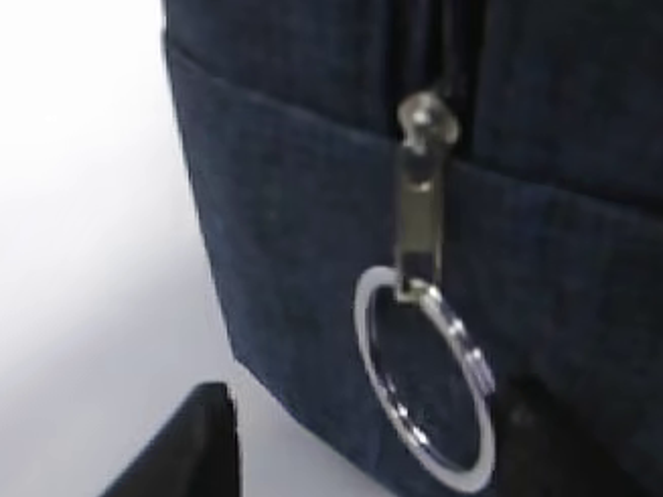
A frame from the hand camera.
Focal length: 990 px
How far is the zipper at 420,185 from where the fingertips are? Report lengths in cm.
3 cm

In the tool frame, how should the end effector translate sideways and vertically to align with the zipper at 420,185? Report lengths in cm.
right 1 cm, up 3 cm

